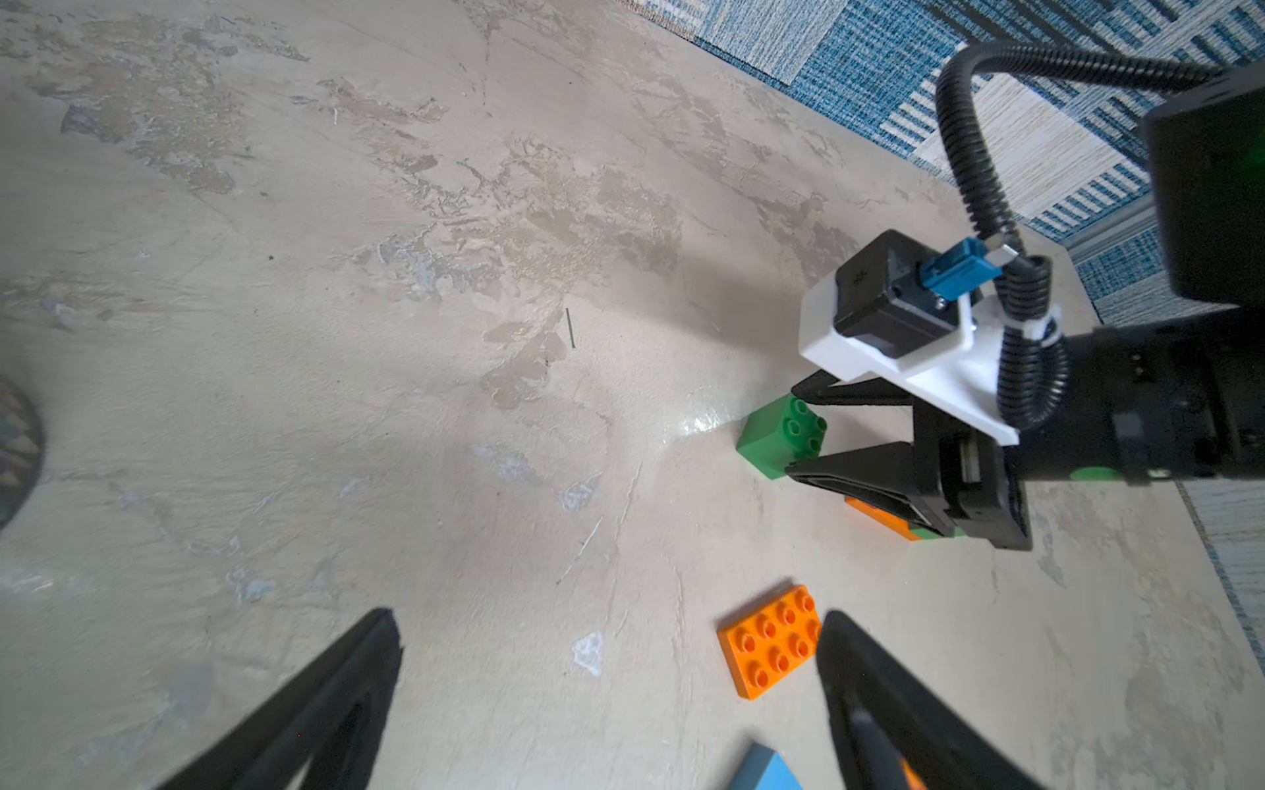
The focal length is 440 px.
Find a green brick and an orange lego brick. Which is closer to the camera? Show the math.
Green brick: at (784, 432), depth: about 26.1 cm
Orange lego brick: at (771, 640), depth: about 23.7 cm
Comparison: 23.7 < 26.1
Closer: orange lego brick
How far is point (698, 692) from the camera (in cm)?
22.3
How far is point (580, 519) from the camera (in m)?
0.234
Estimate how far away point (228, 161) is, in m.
0.235
